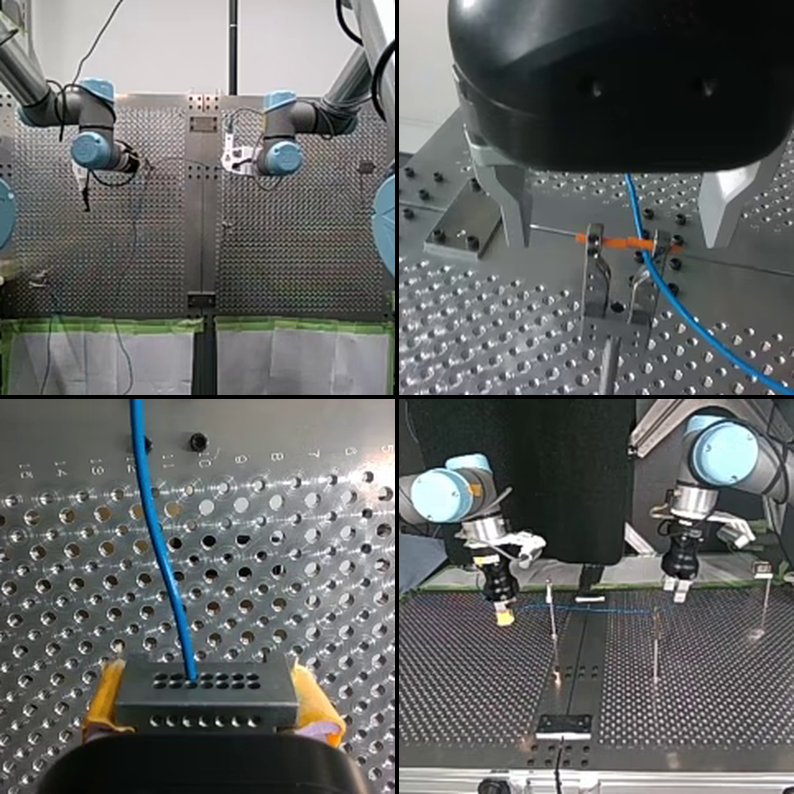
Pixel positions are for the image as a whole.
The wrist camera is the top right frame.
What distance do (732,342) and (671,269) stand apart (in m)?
0.080

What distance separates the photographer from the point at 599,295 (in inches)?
8.54

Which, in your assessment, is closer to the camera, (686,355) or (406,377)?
(406,377)

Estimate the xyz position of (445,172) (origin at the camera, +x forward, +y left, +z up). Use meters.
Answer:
(0.514, 0.155, 0.026)

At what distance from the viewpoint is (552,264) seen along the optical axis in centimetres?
41.8

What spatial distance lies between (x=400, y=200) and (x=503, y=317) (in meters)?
0.177

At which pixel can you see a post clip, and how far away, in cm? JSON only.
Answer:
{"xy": [596, 275], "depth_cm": 21.0}

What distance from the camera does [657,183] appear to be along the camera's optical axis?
51.9 centimetres

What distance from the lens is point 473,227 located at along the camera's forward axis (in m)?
0.442

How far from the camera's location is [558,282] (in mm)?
402

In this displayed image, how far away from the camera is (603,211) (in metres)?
0.478

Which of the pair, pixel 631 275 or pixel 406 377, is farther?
pixel 631 275

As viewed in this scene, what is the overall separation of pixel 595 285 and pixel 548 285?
7.50 inches

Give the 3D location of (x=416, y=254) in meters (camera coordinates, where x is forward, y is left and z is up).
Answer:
(0.418, 0.150, -0.047)

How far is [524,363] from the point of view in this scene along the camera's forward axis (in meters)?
0.341

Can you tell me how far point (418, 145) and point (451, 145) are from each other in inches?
53.76

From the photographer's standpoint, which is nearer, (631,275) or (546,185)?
(631,275)

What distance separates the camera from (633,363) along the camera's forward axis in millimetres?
345
